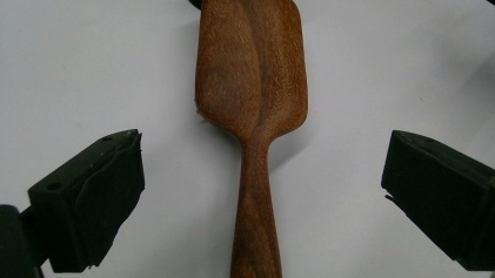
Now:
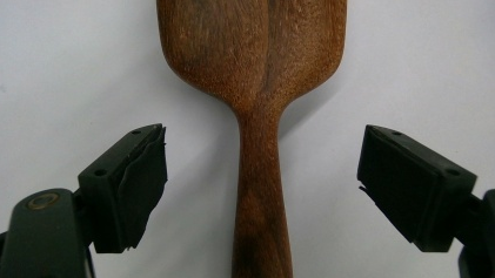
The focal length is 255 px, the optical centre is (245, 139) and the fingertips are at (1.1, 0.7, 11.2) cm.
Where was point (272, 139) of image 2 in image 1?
[263, 158]
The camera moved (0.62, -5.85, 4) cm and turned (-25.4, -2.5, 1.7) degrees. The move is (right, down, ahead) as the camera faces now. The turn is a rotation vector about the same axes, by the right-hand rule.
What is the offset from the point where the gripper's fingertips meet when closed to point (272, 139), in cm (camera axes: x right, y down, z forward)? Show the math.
Match in image 1: (263, 158)
Lens distortion: small
With the camera's turn undone = (263, 158) rotated by (25.4, 2.5, -1.7) degrees = (275, 39)
Shift in y = 39 - 139 = -100 px
Pixels from centre = 39 - 139 = -100 px
Depth = (focal length × move down - pixels from centre × move ahead) / shift = (255 × (-5.85) - (-100) × 4) / (-100) = (-1491.75 - (-400)) / (-100) = -1091.75 / (-100) = 10.9 cm
Right of the camera = (x - centre x) × depth / focal length = (272 - 245) × 10.9 / 255 = 1.2 cm
Down from the camera = (y - centre y) × depth / focal length = (139 - 139) × 10.9 / 255 = 0.0 cm
Offset = (right, down, depth) - fingertips = (1.2, 0.0, 10.9) - (1.1, 0.7, 11.2) = (0.1, -0.7, -0.3) cm
Would closing now pinch that exact spot? yes
